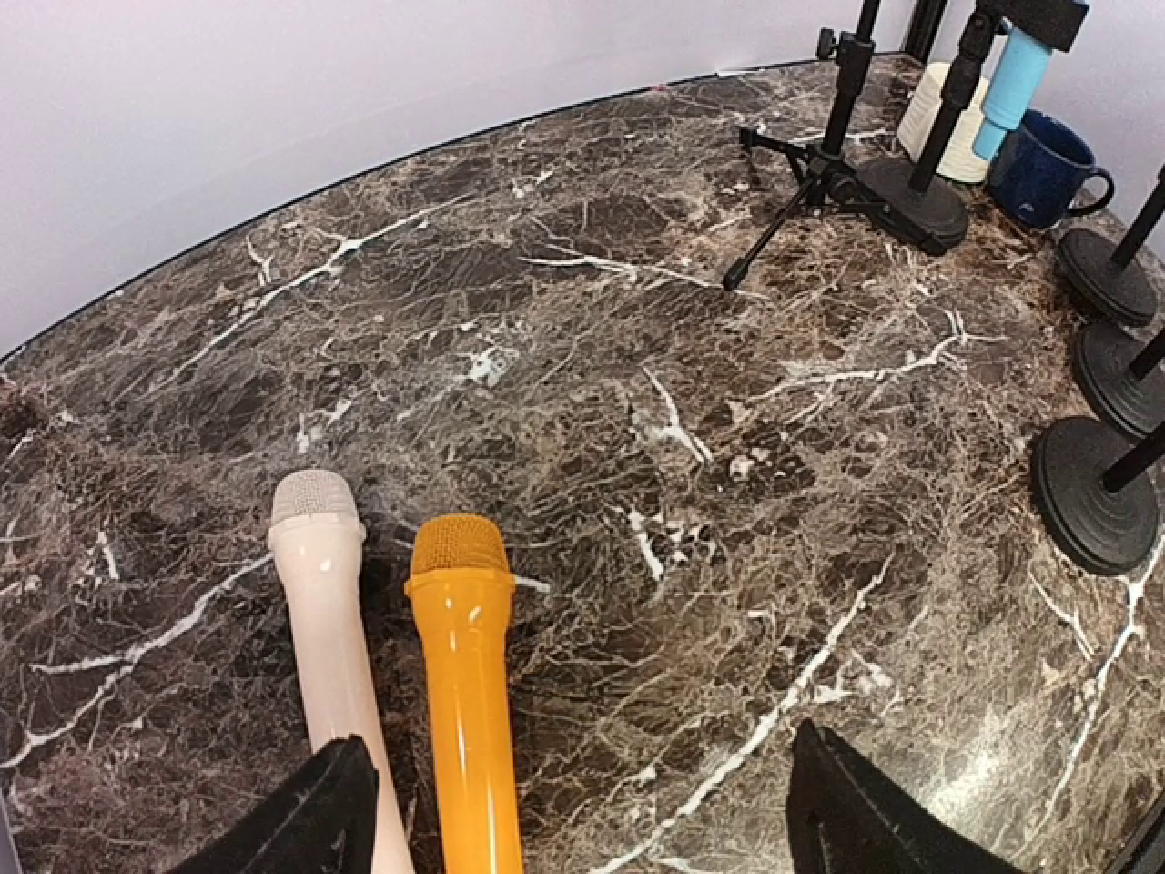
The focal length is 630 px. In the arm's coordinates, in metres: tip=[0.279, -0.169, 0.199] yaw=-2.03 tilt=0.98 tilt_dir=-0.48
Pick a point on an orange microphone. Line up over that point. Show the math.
Orange microphone: pixel (459, 587)
Going straight down, the gripper lands at: (573, 781)
Offset right in the image ≈ -0.047 m
Offset up in the image ≈ 0.079 m
Image right, in the arm's axes = (cos(yaw), sin(yaw)) = (cos(-2.03), sin(-2.03)) = (-0.443, -0.896)
Image up, in the arm's axes = (-sin(yaw), cos(yaw)) = (0.896, -0.443)
Move = offset right × image right + offset up × image up = -0.047 × (-0.443, -0.896) + 0.079 × (0.896, -0.443) = (0.092, 0.007) m
Goal = tip + move = (0.279, -0.169) + (0.092, 0.007) = (0.371, -0.162) m
Distance to move = √(0.092² + 0.007²) = 0.092 m
Already lined up (within 0.02 m)? 0.092 ≥ 0.02, so no
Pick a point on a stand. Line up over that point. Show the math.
Stand: pixel (1094, 492)
Going straight down, the gripper lands at: (573, 781)
Offset right in the image ≈ 0.334 m
Offset up in the image ≈ 0.122 m
Image right, in the arm's axes = (cos(yaw), sin(yaw)) = (cos(-2.03), sin(-2.03)) = (-0.443, -0.896)
Image up, in the arm's axes = (-sin(yaw), cos(yaw)) = (0.896, -0.443)
Move = offset right × image right + offset up × image up = 0.334 × (-0.443, -0.896) + 0.122 × (0.896, -0.443) = (-0.039, -0.353) m
Goal = tip + move = (0.279, -0.169) + (-0.039, -0.353) = (0.240, -0.522) m
Distance to move = √((-0.039)² + (-0.353)²) = 0.355 m
Already lined up (within 0.02 m)? 0.355 ≥ 0.02, so no
